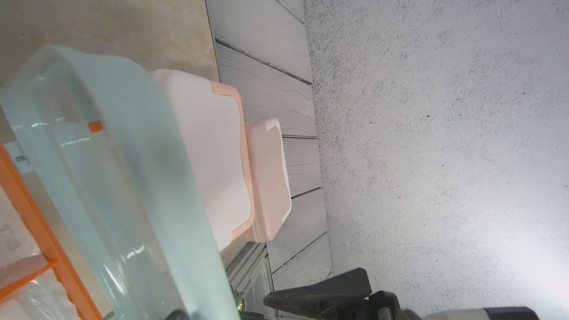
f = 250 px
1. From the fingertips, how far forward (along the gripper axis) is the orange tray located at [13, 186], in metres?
About 0.083 m, forward only.
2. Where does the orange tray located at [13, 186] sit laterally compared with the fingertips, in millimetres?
Close to 183 mm to the left.
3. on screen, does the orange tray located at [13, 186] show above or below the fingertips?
The orange tray located at [13, 186] appears above the fingertips in the picture.
